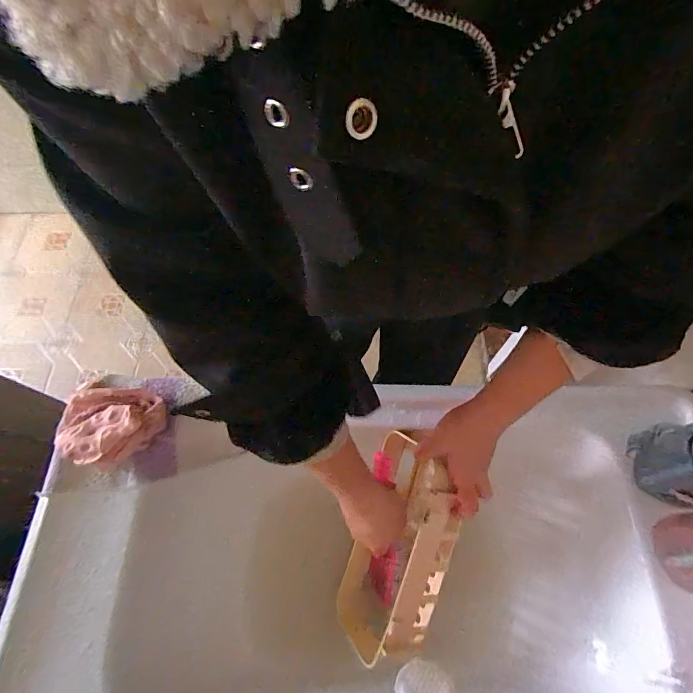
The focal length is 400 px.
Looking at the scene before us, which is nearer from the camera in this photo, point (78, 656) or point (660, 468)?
point (78, 656)

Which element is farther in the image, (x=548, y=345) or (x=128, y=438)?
(x=128, y=438)

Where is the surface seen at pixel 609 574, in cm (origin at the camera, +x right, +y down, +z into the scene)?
(29.7, 25.7, 45.1)

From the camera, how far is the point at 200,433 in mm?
531

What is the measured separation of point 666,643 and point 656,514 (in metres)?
0.123

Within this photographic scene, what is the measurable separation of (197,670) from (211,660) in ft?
0.055

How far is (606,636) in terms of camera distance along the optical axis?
0.427m

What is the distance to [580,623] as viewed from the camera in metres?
0.442

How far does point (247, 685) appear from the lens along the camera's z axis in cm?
47.0

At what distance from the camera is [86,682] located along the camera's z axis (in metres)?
0.394

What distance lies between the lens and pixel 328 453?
356mm

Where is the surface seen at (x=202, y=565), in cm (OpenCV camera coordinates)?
(-18.2, 27.6, 50.3)

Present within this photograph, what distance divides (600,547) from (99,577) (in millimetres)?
564

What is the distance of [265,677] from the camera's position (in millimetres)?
481

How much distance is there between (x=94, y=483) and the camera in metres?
0.474

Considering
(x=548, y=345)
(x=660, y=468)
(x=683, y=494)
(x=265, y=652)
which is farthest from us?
(x=265, y=652)

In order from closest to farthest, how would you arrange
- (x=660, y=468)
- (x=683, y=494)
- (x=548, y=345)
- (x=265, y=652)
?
(x=548, y=345)
(x=683, y=494)
(x=660, y=468)
(x=265, y=652)

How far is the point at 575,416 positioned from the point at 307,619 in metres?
0.436

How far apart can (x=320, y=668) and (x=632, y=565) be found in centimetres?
38.9

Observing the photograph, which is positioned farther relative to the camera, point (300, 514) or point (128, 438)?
point (300, 514)

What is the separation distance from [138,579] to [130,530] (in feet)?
0.181

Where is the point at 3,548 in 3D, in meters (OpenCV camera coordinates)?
(-0.745, 0.440, 0.867)

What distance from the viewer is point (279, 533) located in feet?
1.837
